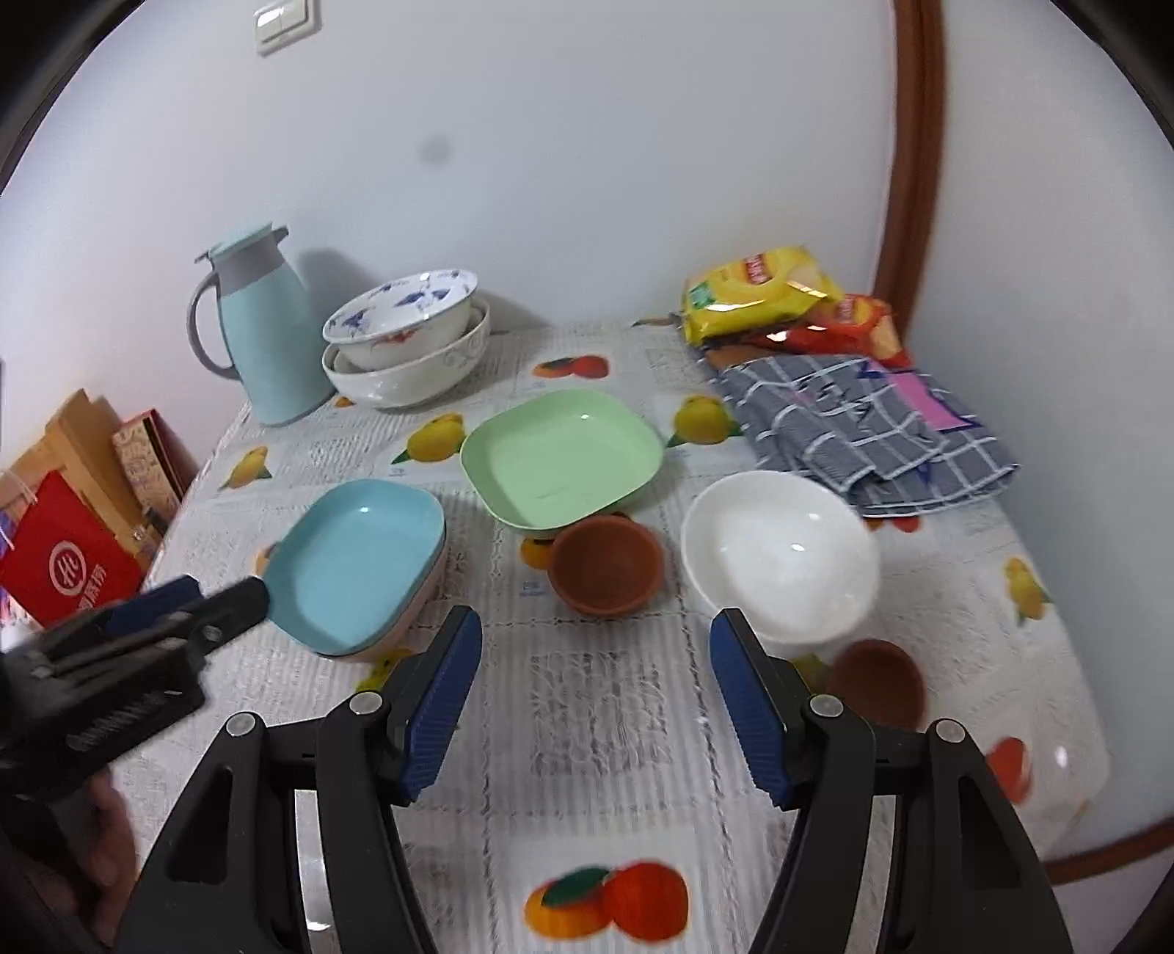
Going by the picture, should the blue square plate at 360,565 be shifted right or left to make it more off-centre?
Answer: left
Compared with the left side of the image, does the right side show less or more of the white bowl at 777,553?
Answer: more
